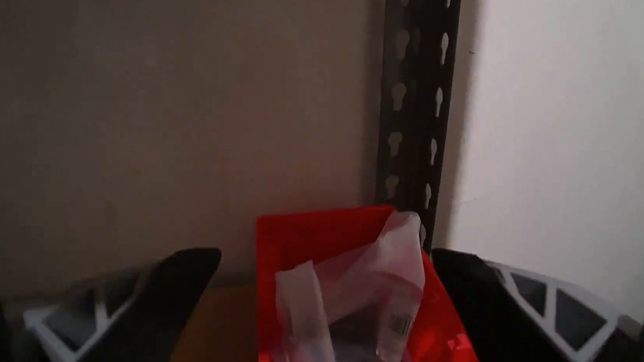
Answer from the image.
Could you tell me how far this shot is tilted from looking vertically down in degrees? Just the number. 65
